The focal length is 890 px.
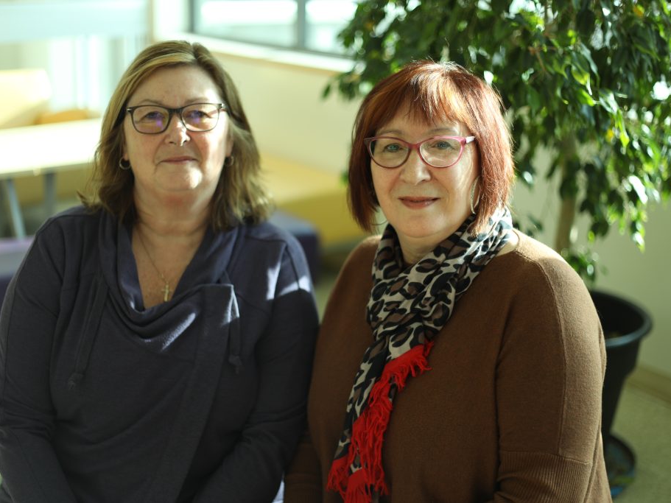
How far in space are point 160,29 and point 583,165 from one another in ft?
16.1

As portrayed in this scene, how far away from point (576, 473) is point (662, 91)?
5.42 ft

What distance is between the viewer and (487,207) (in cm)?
148

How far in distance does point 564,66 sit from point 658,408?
73.7 inches

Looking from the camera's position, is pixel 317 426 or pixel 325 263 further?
pixel 325 263

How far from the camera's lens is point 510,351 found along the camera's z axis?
4.51 feet

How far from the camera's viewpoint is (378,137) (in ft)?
4.91

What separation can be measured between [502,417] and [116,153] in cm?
96

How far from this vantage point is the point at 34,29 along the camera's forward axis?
19.9ft

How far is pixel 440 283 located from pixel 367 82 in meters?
1.16

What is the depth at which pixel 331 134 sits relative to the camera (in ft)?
16.5

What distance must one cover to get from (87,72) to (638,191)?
536cm

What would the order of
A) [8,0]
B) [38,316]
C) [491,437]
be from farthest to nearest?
[8,0], [38,316], [491,437]

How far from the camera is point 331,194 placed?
453 centimetres

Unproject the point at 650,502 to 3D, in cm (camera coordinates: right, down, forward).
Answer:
(95, 76, 268)

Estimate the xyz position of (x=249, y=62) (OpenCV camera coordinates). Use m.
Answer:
(-0.55, -1.21, 5.67)

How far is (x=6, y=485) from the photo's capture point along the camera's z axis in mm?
1687

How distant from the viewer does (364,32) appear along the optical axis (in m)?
2.41

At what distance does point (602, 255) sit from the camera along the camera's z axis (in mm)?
3511

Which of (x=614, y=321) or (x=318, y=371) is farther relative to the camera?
(x=614, y=321)

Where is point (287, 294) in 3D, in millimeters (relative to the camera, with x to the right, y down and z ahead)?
(-94, 84, 1736)

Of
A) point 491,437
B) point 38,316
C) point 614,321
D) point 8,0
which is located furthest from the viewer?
point 8,0
